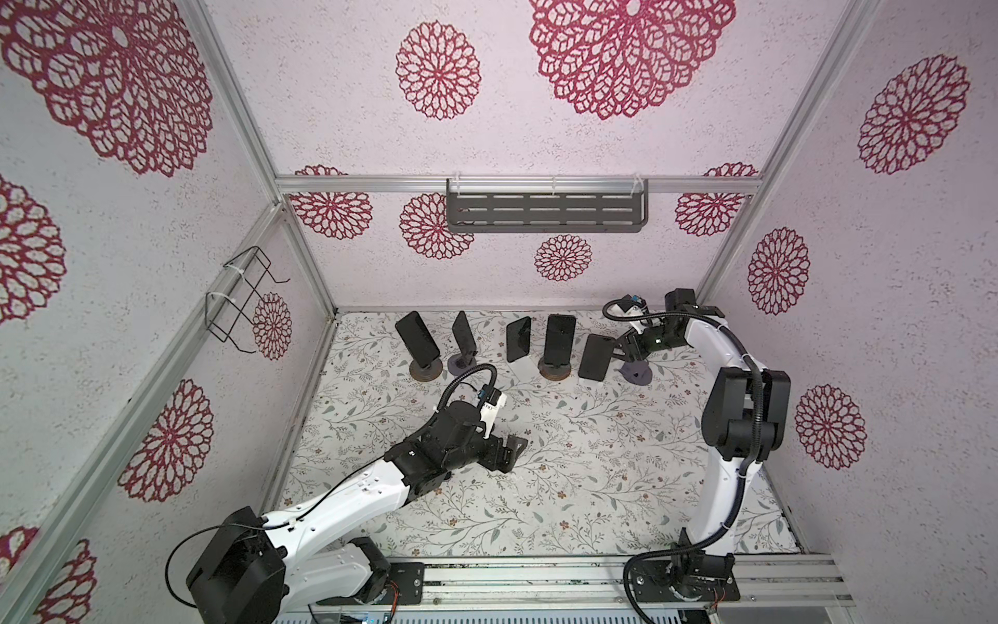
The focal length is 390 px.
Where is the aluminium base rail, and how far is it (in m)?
(690, 584), 0.696 m
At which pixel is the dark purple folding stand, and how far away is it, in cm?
(640, 373), 103.1 cm
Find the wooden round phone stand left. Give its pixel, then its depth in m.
(420, 374), 1.062 m
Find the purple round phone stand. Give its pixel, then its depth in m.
(457, 363), 1.089 m
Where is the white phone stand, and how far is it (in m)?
(526, 371), 1.085 m
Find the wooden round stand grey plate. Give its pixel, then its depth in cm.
(554, 373), 108.1 cm
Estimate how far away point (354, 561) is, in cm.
61.7
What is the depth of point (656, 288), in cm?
124.2
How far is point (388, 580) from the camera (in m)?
0.75
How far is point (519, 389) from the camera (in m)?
1.05
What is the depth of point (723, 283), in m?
1.16
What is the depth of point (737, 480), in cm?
59.7
